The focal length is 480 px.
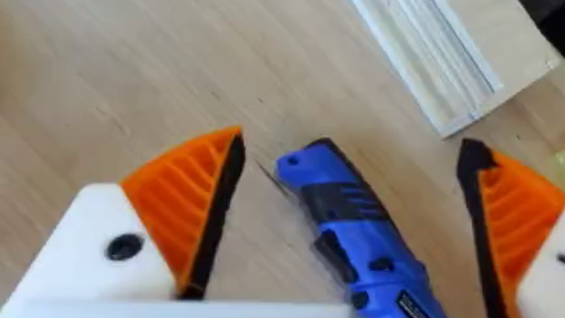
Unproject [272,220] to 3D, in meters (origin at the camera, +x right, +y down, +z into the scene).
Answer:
(-0.006, 0.040, 0.325)

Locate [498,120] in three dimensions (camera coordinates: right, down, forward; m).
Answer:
(0.190, -0.034, 0.404)

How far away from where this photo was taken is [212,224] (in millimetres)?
149

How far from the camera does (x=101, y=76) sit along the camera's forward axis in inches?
12.59

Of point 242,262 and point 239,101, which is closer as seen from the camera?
point 242,262

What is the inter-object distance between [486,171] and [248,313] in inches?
3.92

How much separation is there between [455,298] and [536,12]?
5.906ft

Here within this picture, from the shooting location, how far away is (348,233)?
0.299 m

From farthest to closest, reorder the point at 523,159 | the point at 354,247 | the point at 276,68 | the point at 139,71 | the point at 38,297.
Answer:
the point at 523,159
the point at 276,68
the point at 139,71
the point at 354,247
the point at 38,297

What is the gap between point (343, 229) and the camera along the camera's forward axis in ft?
0.984

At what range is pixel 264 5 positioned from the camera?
36.8 centimetres

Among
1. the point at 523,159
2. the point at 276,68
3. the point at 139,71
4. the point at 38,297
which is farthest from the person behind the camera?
the point at 523,159

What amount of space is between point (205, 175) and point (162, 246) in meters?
0.034

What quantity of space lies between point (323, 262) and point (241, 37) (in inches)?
6.74

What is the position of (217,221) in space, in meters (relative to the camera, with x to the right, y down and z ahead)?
(-0.020, 0.019, 0.155)

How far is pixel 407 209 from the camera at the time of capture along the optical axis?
0.354 m

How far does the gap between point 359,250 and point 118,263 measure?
0.656 feet

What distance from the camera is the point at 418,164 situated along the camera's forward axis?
1.204ft

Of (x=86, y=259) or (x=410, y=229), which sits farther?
(x=410, y=229)

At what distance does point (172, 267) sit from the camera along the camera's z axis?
0.404 ft

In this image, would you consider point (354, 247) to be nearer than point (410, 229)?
Yes

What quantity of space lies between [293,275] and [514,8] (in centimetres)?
27.8

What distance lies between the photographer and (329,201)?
0.304 meters
